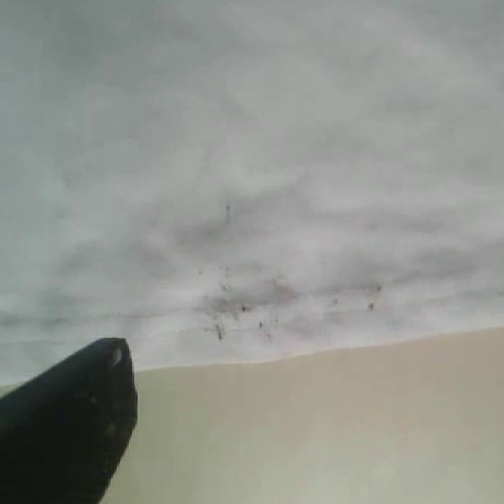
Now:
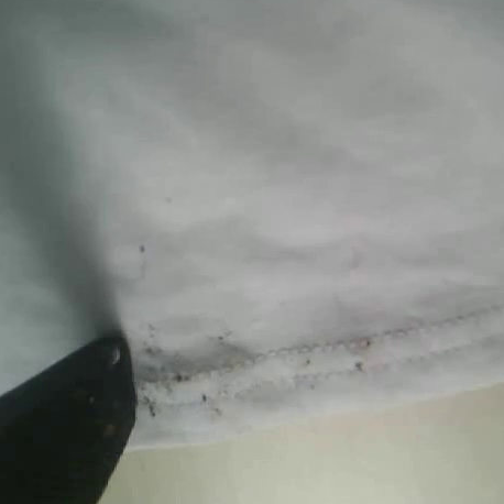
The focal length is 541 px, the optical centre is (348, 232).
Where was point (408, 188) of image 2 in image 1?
[460, 161]
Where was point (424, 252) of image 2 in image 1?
[470, 210]
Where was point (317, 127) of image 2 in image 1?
[399, 115]
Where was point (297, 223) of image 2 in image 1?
[381, 184]
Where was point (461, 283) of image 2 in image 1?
[497, 235]
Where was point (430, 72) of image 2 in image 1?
[479, 79]
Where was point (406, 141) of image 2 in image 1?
[460, 127]
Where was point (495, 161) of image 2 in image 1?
out of view
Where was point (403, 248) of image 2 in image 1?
[455, 206]
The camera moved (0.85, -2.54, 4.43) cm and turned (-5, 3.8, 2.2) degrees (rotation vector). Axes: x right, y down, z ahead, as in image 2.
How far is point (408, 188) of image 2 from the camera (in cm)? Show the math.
Match in image 1: (460, 161)
Lens distortion: small
Without the rotation = (460, 161) rotated by (5, -3.8, -2.2) degrees = (421, 110)
Disparity in y = 110 - 188 = -78 px
Pixels from centre = 110 - 232 = -122 px
Depth = (focal length * move down - pixels from centre * move ahead) / disparity = (541 * (-2.54) - (-122) * 4.43) / (-78) = (-1374.14 - (-540.46)) / (-78) = -833.68 / (-78) = 10.7 cm
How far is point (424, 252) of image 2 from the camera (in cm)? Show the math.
Match in image 1: (470, 210)
Lens distortion: small
Without the rotation = (470, 210) rotated by (5, -3.8, -2.2) degrees = (432, 159)
Disparity in y = 159 - 252 = -93 px
Pixels from centre = 159 - 232 = -73 px
Depth = (focal length * move down - pixels from centre * move ahead) / disparity = (541 * (-2.54) - (-73) * 4.43) / (-93) = (-1374.14 - (-323.39)) / (-93) = -1050.75 / (-93) = 11.3 cm
